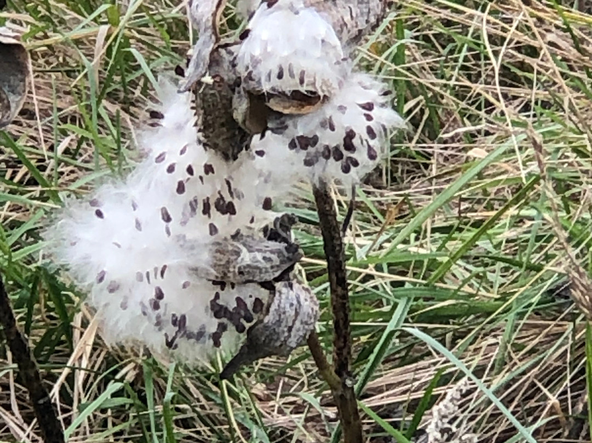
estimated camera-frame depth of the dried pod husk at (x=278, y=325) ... 0.692m
